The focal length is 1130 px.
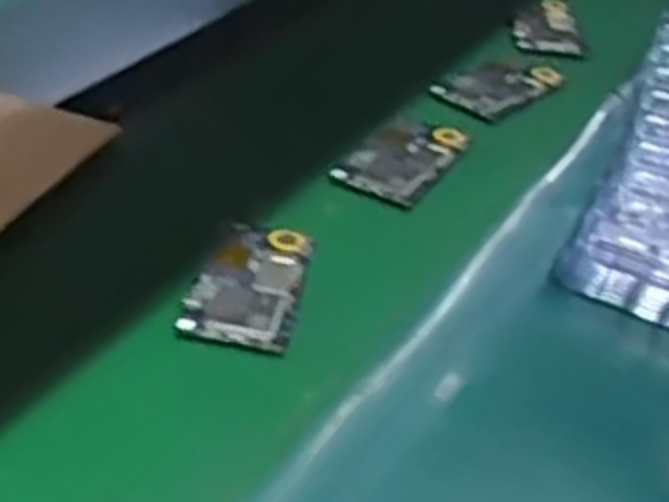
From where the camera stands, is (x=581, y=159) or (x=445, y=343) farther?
(x=581, y=159)

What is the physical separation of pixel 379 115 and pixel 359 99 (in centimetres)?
3.1

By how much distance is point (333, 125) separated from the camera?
3.989 ft

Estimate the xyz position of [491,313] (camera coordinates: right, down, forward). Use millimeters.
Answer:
(97, 38, 707)

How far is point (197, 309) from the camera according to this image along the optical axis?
2.235ft

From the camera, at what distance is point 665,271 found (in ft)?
2.399

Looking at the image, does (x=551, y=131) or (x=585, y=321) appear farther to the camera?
(x=551, y=131)

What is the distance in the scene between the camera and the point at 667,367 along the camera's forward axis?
711mm

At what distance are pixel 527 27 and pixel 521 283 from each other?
0.430m

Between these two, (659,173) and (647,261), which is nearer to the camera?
(647,261)

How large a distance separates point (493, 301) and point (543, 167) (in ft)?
0.735

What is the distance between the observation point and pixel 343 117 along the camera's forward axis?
1.206m

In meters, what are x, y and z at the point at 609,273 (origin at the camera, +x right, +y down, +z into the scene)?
(0.174, 0.014, 0.726)

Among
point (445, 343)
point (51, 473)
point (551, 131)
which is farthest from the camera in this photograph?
point (551, 131)

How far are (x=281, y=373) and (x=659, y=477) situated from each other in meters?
0.221

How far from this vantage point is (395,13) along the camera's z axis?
1229 millimetres

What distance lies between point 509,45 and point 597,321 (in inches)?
16.16

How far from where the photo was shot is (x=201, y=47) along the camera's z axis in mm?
1159

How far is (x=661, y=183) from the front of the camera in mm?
809

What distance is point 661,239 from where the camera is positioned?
2.462ft

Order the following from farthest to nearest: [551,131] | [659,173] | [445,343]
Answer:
[551,131]
[659,173]
[445,343]

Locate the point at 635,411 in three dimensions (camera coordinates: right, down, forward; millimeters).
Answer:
(180, 96, 689)

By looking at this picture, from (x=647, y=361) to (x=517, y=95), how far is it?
1.045 feet
